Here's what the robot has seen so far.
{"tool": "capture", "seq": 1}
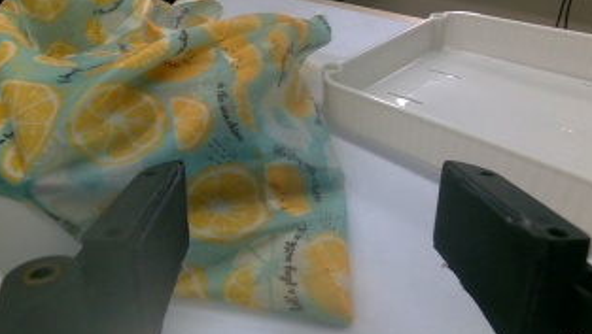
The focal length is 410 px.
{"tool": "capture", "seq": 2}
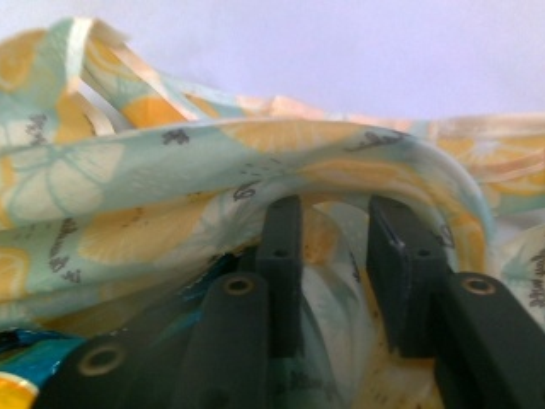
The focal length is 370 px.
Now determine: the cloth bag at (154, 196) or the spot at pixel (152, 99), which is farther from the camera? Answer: Of the cloth bag at (154, 196) and the spot at pixel (152, 99), the camera is farther from the spot at pixel (152, 99).
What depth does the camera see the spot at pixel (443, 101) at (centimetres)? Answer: From the lens, the spot at pixel (443, 101) is about 15.3 centimeters away.
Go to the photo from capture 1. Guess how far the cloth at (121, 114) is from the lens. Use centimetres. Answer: The cloth at (121, 114) sits 19.8 centimeters from the camera.
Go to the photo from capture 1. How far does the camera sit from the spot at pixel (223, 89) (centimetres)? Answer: The camera is separated from the spot at pixel (223, 89) by 21.9 centimeters.
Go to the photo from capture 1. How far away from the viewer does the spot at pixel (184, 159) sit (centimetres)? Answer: The spot at pixel (184, 159) lies at roughly 20.4 centimeters from the camera.
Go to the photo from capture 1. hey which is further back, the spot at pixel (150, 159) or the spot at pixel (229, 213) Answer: When the spot at pixel (150, 159) and the spot at pixel (229, 213) are compared by camera distance, the farther is the spot at pixel (229, 213).
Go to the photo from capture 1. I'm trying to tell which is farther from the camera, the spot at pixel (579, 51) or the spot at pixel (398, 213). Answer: As for the spot at pixel (579, 51) and the spot at pixel (398, 213), the farther away is the spot at pixel (579, 51).
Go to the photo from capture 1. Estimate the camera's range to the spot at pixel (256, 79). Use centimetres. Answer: The z-distance from the camera to the spot at pixel (256, 79) is 23.0 centimeters.
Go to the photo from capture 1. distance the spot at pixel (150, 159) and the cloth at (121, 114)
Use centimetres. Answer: The actual distance between the spot at pixel (150, 159) and the cloth at (121, 114) is close to 2.8 centimeters.
